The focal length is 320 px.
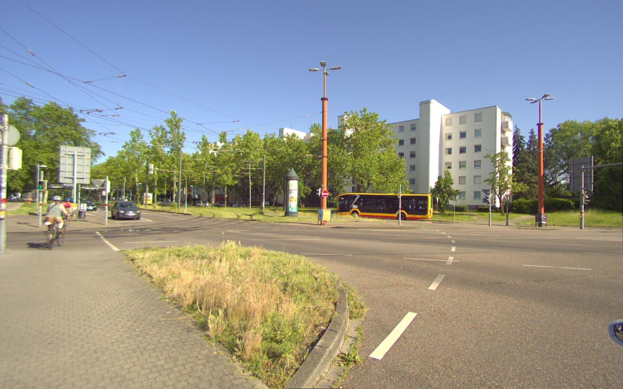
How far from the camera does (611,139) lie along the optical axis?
56584mm

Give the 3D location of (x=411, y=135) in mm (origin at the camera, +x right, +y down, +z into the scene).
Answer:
(20741, -12460, 67740)

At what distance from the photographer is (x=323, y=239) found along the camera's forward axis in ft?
41.1

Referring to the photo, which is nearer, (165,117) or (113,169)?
(165,117)

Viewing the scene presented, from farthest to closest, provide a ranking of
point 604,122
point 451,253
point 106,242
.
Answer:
point 604,122, point 106,242, point 451,253

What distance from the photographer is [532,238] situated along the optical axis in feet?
47.7

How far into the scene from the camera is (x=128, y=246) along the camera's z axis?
9.51m

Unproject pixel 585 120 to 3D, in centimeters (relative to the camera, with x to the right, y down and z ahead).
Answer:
(6204, -1678, 7292)

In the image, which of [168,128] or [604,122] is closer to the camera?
[168,128]

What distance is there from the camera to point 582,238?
15.1m

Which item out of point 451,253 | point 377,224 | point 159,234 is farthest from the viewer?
point 377,224

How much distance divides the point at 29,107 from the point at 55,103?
14.1 ft

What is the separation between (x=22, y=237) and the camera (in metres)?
12.2

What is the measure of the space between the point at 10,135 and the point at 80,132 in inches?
2582

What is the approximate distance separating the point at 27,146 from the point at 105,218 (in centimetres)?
5230

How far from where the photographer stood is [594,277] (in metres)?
6.41

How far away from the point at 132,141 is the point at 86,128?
1939 centimetres

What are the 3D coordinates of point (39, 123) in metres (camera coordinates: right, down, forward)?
(-52.39, -13.44, 60.89)

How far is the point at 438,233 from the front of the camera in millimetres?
16345

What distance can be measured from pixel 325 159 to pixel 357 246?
1513 inches

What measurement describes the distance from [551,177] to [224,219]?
81.9 metres

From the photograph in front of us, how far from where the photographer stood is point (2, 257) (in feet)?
25.3

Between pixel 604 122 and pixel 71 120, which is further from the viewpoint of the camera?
pixel 71 120
